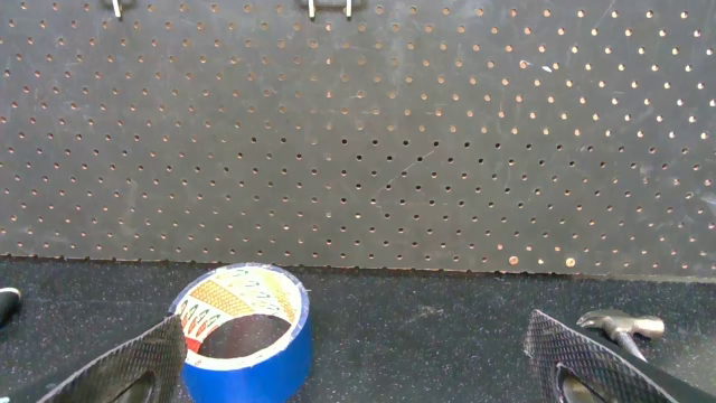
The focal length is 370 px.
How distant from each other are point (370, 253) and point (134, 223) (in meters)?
0.222

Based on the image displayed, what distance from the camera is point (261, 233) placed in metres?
0.334

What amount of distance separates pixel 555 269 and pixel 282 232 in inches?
9.74

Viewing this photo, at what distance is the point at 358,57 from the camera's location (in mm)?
283

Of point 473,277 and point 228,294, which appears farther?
point 473,277

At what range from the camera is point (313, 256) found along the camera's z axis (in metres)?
0.338

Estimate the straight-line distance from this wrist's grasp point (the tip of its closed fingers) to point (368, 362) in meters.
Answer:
0.180

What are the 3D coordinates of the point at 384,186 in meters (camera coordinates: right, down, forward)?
(0.024, -0.016, 0.314)

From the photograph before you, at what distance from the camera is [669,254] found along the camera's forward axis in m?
0.316

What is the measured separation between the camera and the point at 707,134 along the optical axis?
28.8 cm

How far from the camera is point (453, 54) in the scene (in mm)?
279

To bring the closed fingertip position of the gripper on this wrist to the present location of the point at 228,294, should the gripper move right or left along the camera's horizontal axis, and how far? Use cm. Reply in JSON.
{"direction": "left", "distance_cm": 9.4}

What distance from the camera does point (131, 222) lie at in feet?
1.115

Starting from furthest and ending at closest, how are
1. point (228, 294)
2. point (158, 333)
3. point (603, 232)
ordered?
point (603, 232), point (228, 294), point (158, 333)

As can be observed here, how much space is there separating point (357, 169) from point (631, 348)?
23.2 cm

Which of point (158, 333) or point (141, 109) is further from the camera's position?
point (141, 109)

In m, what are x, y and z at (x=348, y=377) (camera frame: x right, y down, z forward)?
(-0.005, 0.118, 0.249)

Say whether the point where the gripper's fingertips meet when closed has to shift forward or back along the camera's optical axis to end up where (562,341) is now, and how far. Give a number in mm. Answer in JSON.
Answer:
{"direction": "back", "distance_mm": 17}

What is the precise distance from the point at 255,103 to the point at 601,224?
0.309 metres

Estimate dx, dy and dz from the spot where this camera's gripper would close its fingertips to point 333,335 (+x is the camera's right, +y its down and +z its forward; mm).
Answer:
(-17, 69, 180)

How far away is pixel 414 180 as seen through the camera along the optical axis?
311mm

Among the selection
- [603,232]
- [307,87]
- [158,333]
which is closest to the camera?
[158,333]

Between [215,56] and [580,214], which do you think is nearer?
[215,56]

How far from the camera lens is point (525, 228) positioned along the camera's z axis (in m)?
0.318

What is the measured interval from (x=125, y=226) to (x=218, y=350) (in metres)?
0.164

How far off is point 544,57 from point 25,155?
0.448 metres

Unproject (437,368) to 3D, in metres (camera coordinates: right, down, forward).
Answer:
(0.057, 0.114, 0.254)
